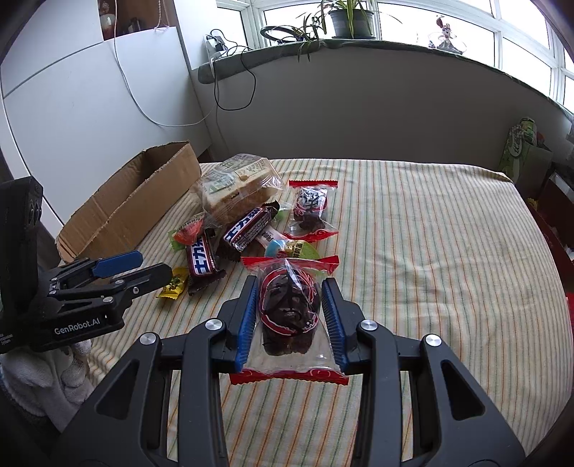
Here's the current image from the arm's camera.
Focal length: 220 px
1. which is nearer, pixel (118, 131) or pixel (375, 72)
From the camera's viewpoint, the closer of pixel (118, 131) and pixel (375, 72) is pixel (118, 131).
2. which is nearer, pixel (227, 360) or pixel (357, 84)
From the camera's viewpoint, the closer of pixel (227, 360) and pixel (357, 84) is pixel (227, 360).
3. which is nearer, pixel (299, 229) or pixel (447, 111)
From the camera's viewpoint, the closer of pixel (299, 229) and pixel (447, 111) is pixel (299, 229).
